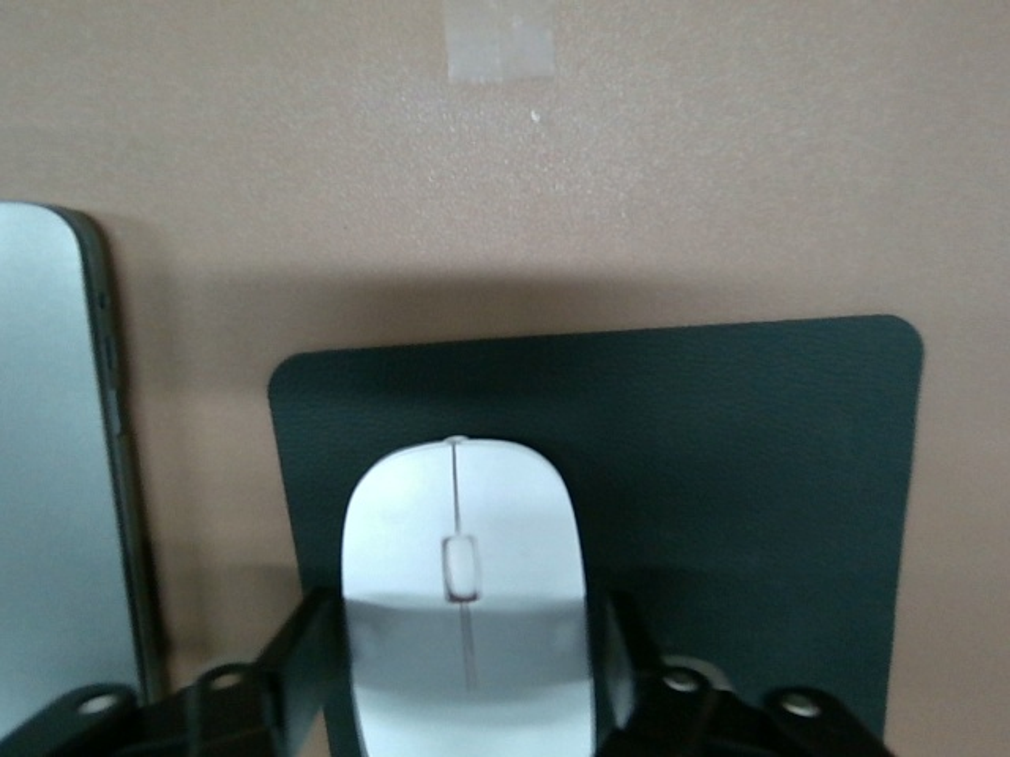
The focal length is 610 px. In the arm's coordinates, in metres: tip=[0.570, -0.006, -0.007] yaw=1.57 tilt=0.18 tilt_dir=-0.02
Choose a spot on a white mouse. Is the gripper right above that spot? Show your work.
White mouse: at (466, 521)
Spot straight below the gripper: (471, 616)
Error right in the picture ≈ 0.001 m
Error up in the picture ≈ 0.034 m
Picture right, in the arm's axes = (cos(yaw), sin(yaw)) = (cos(1.57), sin(1.57)) = (0.001, 1.000)
Picture up, in the arm's axes = (-sin(yaw), cos(yaw)) = (-1.000, 0.001)
Move = error right * picture right + error up * picture up = 0.001 * (0.001, 1.000) + 0.034 * (-1.000, 0.001) = (-0.034, 0.001) m
Goal = tip + move = (0.570, -0.006) + (-0.034, 0.001) = (0.536, -0.005) m
Distance to move = sqrt((-0.034)^2 + 0.001^2) = 0.034 m
Lined up (within 0.02 m)? 0.034 >= 0.02, so no
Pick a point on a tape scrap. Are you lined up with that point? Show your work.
Tape scrap: at (497, 40)
Spot straight below the gripper: (471, 616)
Error right in the picture ≈ 0.011 m
Error up in the picture ≈ 0.141 m
Picture right, in the arm's axes = (cos(yaw), sin(yaw)) = (cos(1.57), sin(1.57)) = (0.001, 1.000)
Picture up, in the arm's axes = (-sin(yaw), cos(yaw)) = (-1.000, 0.001)
Move = error right * picture right + error up * picture up = 0.011 * (0.001, 1.000) + 0.141 * (-1.000, 0.001) = (-0.141, 0.011) m
Goal = tip + move = (0.570, -0.006) + (-0.141, 0.011) = (0.429, 0.005) m
Distance to move = sqrt((-0.141)^2 + 0.011^2) = 0.141 m
Lined up (within 0.02 m)? 0.141 >= 0.02, so no
